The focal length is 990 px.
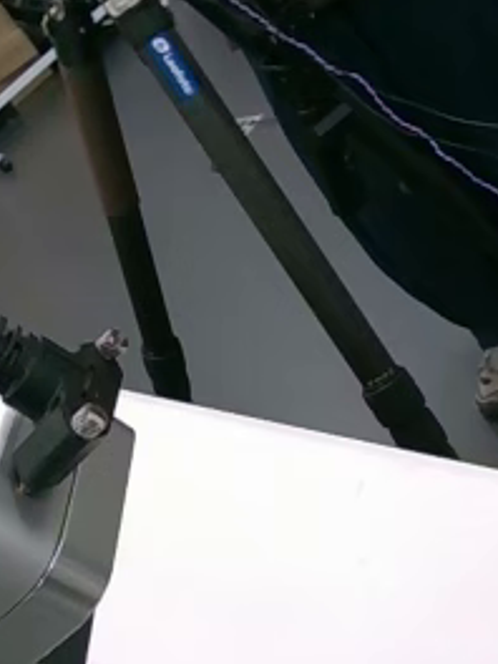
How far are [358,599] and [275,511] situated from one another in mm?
115

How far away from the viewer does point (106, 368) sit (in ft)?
0.48

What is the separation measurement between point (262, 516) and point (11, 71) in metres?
4.65

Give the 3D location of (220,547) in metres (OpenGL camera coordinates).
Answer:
(-0.020, -0.150, -0.681)

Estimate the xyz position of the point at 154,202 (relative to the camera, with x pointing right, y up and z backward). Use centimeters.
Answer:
(-30.6, 42.1, -332.0)

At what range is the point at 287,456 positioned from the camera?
0.72 metres

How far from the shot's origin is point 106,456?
15.5 centimetres

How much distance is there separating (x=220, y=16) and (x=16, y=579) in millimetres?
808

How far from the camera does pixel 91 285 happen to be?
119.76 inches

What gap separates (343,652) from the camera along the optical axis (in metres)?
0.56

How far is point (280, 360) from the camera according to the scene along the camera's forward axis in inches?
88.13

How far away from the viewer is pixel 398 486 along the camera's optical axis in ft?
2.09

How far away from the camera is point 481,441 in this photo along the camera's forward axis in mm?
1718

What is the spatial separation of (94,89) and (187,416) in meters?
0.38

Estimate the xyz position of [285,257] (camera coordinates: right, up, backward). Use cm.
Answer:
(3.5, 6.8, -93.6)

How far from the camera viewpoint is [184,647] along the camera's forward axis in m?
0.62

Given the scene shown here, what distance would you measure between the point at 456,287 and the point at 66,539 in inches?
59.38

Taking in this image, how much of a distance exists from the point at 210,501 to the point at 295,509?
82 millimetres
